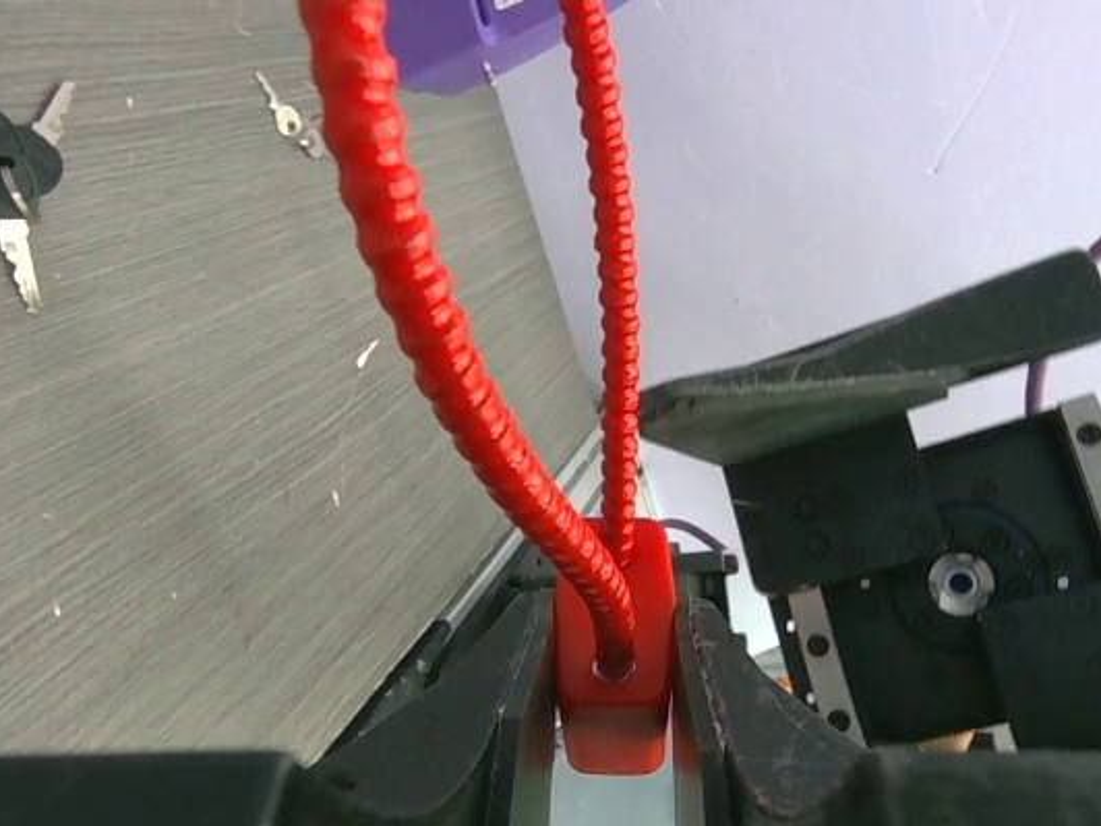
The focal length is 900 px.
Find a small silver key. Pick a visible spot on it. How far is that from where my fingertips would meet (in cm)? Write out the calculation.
Where the fingertips would meet: at (604, 609), depth ≈ 14.9 cm
Small silver key: at (11, 228), depth ≈ 31.0 cm
Forward = object depth − fingertip depth = 31.0 − 14.9 = 16.1 cm
Right of the fingertips ≈ -21.1 cm
Down from the fingertips ≈ -11.3 cm
Total distance = √(forward² + right² + down²) = √(16.1² + (-21.1)² + (-11.3)²) = 28.8 cm
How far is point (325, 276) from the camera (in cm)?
47.1
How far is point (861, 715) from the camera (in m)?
0.23
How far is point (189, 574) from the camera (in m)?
0.36
